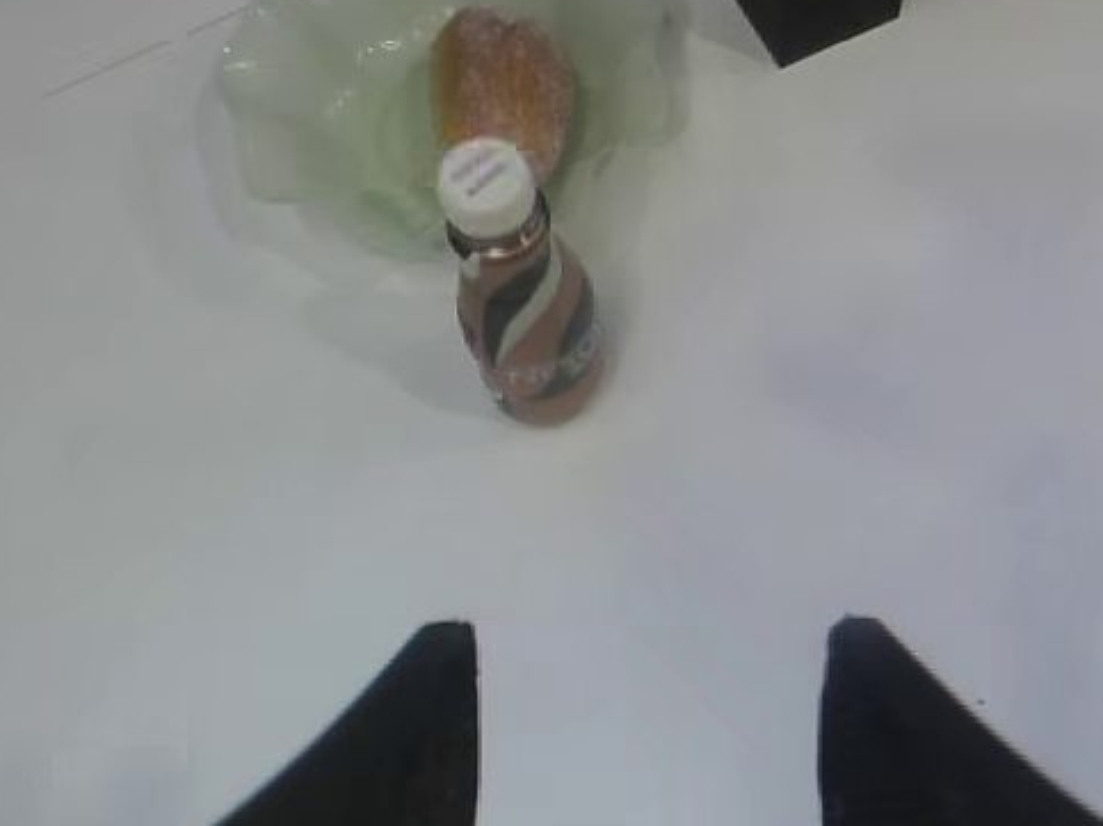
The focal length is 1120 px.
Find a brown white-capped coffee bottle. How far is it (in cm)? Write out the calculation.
Pixel: (526, 295)
Endpoints: (457, 300), (576, 261)
Size in the image = √((576 − 457)² + (300 − 261)²) = 125 px
True size ≈ 5.0 cm
Depth = focal length × true size / size in the image = 1120 × 5.0 / 125 = 44.8 cm
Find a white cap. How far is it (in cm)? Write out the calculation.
Pixel: (485, 181)
Endpoints: (473, 139), (498, 237)
Size in the image = √((498 − 473)² + (237 − 139)²) = 101 px
True size ≈ 3.6 cm
Depth = focal length × true size / size in the image = 1120 × 3.6 / 101 = 39.9 cm
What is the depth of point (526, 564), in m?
0.499
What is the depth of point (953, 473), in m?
0.499
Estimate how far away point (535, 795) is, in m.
0.460
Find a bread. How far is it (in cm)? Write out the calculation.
Pixel: (501, 76)
Endpoints: (431, 63), (568, 114)
Size in the image = √((568 − 431)² + (114 − 63)²) = 146 px
True size ≈ 7.2 cm
Depth = focal length × true size / size in the image = 1120 × 7.2 / 146 = 55.2 cm
